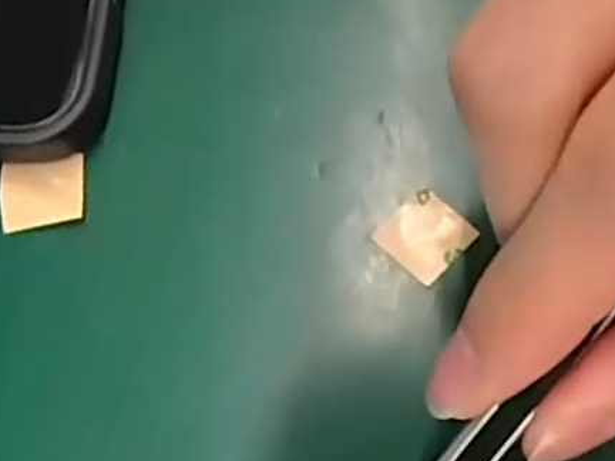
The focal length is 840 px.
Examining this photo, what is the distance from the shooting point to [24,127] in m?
0.17

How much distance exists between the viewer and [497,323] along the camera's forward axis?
0.386ft

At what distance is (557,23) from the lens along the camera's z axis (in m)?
0.10

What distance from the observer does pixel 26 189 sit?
17.1 cm

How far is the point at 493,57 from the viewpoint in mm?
108

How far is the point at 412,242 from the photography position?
0.16 meters

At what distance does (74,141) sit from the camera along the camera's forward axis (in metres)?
0.17

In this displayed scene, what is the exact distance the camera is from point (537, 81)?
4.19 inches

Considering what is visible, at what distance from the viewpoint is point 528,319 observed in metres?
0.11
